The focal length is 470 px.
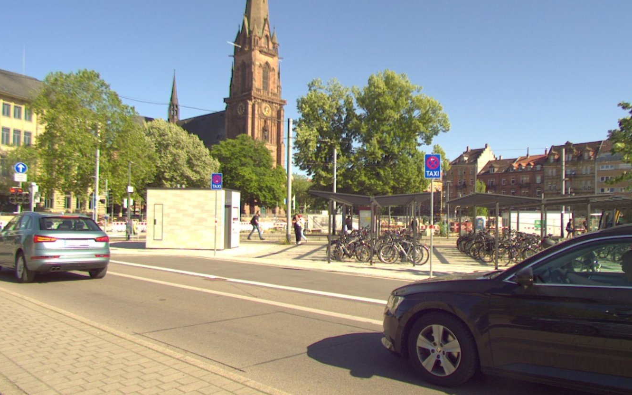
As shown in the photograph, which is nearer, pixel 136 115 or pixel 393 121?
pixel 393 121

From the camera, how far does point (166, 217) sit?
2275 cm

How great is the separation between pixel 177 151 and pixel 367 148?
108 feet

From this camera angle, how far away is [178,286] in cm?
1110

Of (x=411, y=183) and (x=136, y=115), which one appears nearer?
(x=411, y=183)

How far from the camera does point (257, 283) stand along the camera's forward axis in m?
11.8

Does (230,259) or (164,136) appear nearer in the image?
(230,259)

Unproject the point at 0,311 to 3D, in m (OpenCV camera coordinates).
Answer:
(-4.45, 1.57, 6.92)

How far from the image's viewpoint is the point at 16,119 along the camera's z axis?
7690cm

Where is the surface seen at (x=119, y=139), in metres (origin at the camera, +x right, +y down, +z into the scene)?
(-26.43, -7.57, 65.42)

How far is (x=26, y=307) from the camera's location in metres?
7.12

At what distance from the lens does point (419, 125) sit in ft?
187

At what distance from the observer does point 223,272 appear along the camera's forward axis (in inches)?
557

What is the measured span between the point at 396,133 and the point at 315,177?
1273cm

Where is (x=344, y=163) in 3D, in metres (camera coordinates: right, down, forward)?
(3.47, -4.05, 58.54)

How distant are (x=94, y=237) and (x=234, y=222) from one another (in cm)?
1322

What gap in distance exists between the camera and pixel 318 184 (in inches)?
2463

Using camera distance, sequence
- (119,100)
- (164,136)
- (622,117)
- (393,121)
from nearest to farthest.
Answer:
(622,117) < (393,121) < (119,100) < (164,136)

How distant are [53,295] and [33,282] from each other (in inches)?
68.8

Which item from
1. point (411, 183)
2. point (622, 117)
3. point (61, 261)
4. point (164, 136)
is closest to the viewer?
point (61, 261)

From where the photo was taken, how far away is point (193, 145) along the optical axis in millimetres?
78317

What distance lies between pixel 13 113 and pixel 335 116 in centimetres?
5019

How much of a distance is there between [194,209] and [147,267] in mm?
7130
